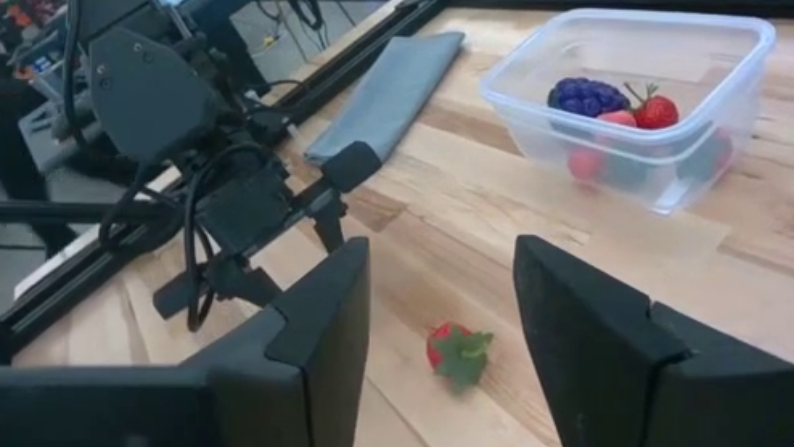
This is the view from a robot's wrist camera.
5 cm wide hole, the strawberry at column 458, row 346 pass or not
Yes.
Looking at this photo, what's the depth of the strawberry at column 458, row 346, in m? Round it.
Approximately 0.32 m.
